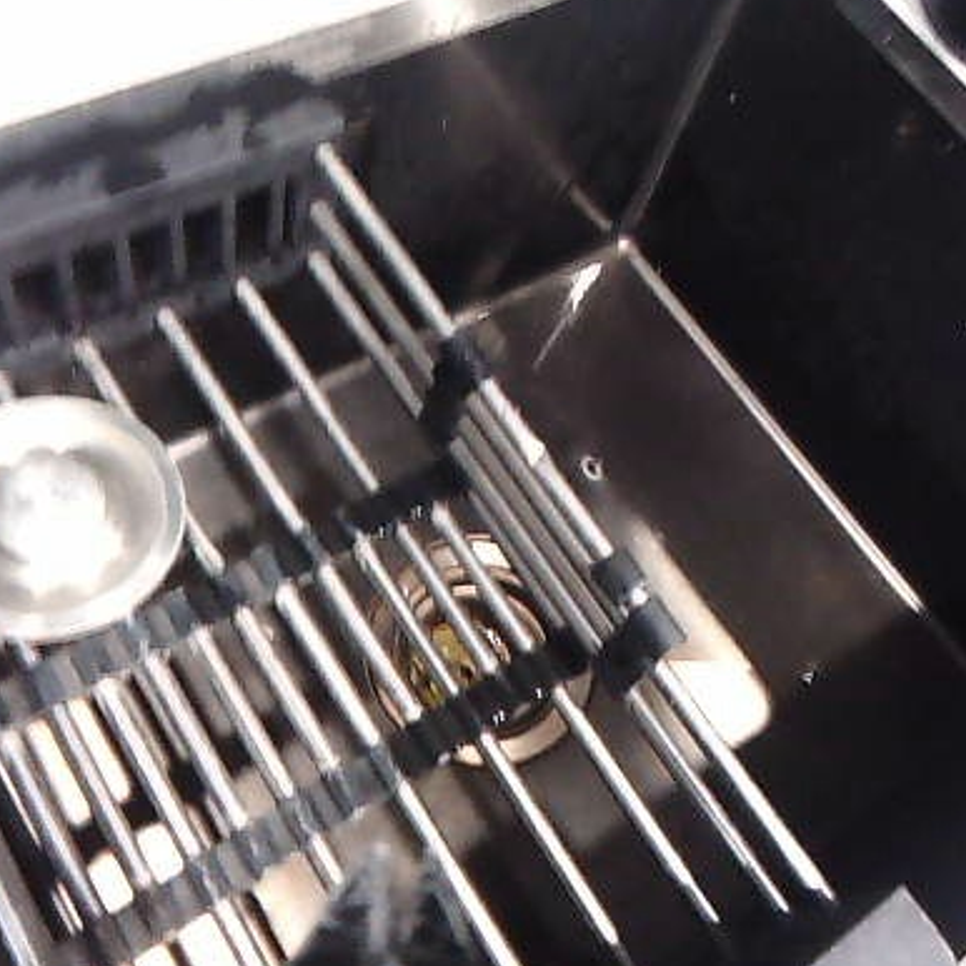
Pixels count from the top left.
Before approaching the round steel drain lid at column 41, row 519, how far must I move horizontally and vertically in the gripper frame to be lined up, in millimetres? The in-plane displacement from the gripper axis to the round steel drain lid at column 41, row 519 amounts to 145 millimetres left and 121 millimetres down.
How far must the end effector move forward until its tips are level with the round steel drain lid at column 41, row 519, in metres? Roughly 0.24 metres ahead of the tips.
